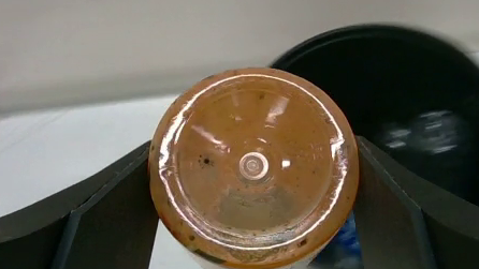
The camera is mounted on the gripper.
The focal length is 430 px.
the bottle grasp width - 6.2 cm
